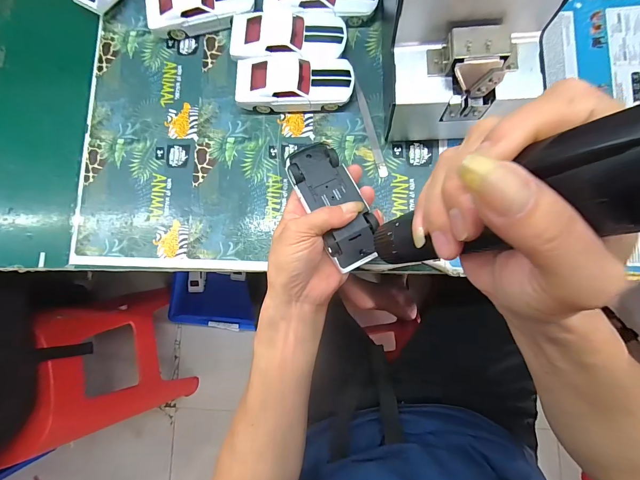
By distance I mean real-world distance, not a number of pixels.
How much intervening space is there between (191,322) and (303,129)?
0.866 metres

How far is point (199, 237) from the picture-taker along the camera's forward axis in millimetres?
359

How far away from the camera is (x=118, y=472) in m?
1.257

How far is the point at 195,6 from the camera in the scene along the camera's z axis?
14.08 inches

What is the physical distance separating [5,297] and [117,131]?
44.4cm

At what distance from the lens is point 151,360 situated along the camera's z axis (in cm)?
89.9

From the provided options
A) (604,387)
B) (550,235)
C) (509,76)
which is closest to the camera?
(550,235)

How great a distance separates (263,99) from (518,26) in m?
0.242

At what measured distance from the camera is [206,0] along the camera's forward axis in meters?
0.363

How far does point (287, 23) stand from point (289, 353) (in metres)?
0.344

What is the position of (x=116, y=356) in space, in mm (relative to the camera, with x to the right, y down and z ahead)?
(-672, 384, 1038)

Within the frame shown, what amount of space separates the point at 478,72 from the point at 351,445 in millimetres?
440

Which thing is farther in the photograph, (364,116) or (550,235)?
(364,116)

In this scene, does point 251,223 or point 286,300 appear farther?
point 251,223

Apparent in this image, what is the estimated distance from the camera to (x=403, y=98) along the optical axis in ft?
0.894

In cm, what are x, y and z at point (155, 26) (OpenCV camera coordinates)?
(-19.3, -25.1, 36.9)

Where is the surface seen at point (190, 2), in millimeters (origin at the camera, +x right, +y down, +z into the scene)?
(-148, -270, 357)

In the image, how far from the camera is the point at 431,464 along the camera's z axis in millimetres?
361

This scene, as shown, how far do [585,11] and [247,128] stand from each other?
0.393 meters

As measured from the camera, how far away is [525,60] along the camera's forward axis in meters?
0.264

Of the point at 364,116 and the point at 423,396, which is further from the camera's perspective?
the point at 423,396

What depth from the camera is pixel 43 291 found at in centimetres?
75.3

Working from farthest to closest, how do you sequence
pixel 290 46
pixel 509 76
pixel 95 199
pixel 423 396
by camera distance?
1. pixel 423 396
2. pixel 95 199
3. pixel 290 46
4. pixel 509 76
